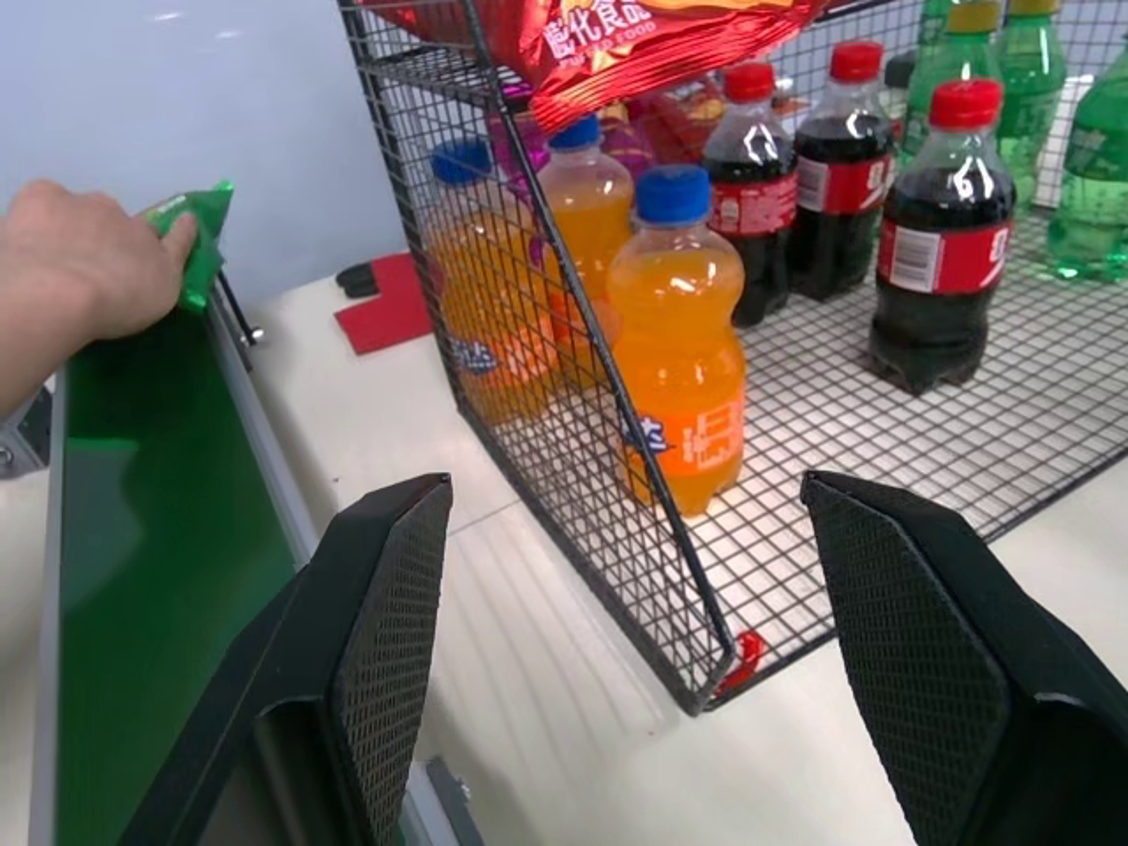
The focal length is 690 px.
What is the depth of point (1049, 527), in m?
0.29
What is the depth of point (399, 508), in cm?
8.3
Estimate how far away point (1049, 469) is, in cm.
32.1
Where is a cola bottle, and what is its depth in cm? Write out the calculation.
Pixel: (949, 207)
Edges: (916, 394), (971, 80)
Size in pixels = sqrt((971 - 916)^2 + (394 - 80)^2) = 319 px
Physical size: about 15.8 cm
Distance from the camera = focal length * physical size / size in pixels = 690 * 15.8 / 319 = 34.2 cm
